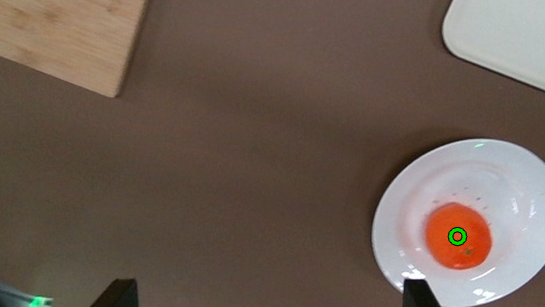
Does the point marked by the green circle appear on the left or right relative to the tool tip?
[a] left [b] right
[b]
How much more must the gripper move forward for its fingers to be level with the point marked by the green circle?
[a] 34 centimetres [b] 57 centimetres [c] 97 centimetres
[a]
